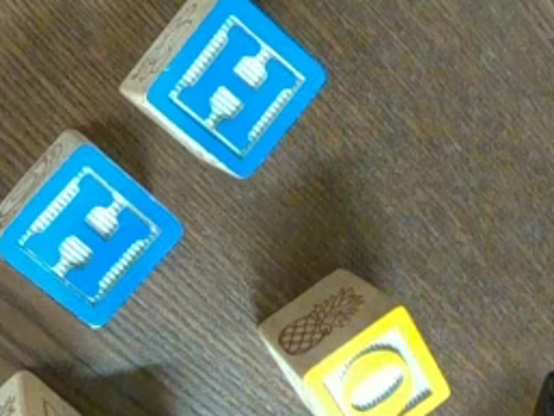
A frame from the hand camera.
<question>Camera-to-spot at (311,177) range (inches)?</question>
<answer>7.6 inches.</answer>
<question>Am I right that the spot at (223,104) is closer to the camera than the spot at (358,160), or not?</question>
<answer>Yes.</answer>
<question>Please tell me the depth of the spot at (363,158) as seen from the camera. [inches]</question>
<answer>7.8 inches.</answer>
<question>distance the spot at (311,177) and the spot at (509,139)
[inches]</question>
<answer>2.4 inches.</answer>
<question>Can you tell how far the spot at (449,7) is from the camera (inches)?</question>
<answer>7.8 inches.</answer>
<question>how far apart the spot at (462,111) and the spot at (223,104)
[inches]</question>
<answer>3.4 inches.</answer>
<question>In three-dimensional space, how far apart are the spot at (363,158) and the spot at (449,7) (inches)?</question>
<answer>1.8 inches.</answer>
